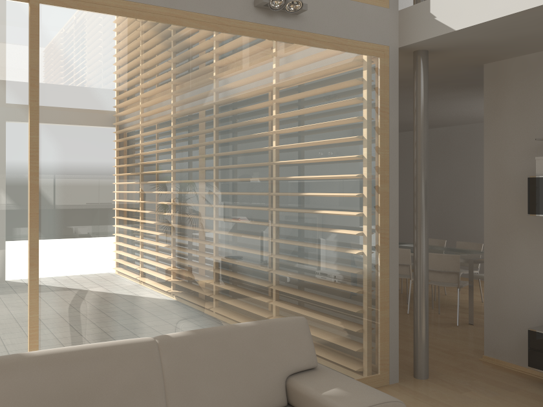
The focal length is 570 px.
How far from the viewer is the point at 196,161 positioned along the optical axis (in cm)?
370

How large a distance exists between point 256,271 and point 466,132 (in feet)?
23.9

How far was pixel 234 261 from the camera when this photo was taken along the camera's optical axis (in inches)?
152

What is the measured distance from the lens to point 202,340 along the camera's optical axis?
2860mm

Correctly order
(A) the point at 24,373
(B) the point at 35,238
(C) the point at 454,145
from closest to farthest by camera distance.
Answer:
(A) the point at 24,373 < (B) the point at 35,238 < (C) the point at 454,145

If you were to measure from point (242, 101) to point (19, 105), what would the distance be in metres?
1.40

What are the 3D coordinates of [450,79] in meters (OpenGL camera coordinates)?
(1.86, 1.29, -5.91)

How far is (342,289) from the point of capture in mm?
4349

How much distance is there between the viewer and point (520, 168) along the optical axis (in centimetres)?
492

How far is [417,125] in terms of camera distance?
15.4 ft

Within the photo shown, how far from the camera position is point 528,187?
14.8 ft

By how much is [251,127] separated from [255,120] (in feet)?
0.20

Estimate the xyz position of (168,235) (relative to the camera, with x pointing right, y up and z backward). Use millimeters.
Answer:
(-650, -201, -3617)

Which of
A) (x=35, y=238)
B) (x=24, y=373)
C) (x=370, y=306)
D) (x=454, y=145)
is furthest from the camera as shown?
(x=454, y=145)

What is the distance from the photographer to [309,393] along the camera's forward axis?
285 cm

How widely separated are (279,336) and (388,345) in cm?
182

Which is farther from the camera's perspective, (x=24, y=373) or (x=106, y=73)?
(x=106, y=73)

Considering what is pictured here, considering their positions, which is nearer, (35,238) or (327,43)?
(35,238)

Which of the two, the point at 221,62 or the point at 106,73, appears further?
the point at 221,62

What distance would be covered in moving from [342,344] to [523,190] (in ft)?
6.79

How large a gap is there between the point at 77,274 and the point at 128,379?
0.95 m

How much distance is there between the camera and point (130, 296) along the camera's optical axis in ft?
11.5

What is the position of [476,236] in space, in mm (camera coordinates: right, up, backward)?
(3537, -574, -9944)
